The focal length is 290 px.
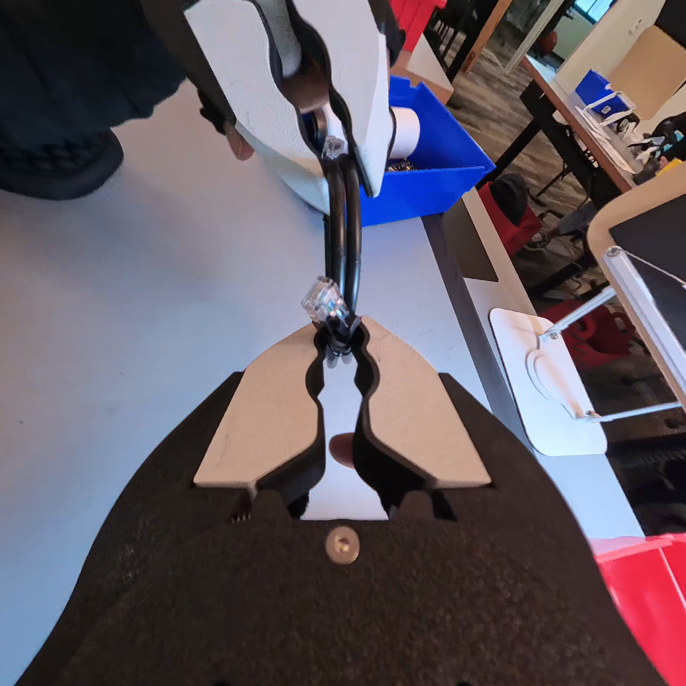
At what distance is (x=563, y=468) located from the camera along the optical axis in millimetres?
380

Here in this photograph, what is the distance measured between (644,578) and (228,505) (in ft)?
1.414

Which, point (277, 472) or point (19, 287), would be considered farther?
point (19, 287)

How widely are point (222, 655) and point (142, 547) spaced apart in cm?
2.5

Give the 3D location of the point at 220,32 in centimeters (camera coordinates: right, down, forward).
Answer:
(-4.8, -12.1, 11.2)

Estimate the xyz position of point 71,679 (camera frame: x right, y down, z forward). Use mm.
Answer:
(-35, 43, 37)

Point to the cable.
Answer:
(343,230)

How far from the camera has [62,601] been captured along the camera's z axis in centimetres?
17.3

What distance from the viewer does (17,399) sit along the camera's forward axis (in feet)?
0.669

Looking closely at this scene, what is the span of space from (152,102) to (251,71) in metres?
0.167

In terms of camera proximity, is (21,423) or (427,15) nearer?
(21,423)

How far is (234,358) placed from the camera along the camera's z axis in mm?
276

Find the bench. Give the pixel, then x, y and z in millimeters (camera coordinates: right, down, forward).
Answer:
(111, 297), at (-207, -41, 257)

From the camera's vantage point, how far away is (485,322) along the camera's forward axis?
1.474 ft

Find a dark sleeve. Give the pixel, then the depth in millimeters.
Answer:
(74, 74), 196 millimeters

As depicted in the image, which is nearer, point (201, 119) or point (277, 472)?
point (277, 472)

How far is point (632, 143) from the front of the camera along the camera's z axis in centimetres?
157.9

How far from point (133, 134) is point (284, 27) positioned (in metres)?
0.324

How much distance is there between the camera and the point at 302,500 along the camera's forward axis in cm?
24.4

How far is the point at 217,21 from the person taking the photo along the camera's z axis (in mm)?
112
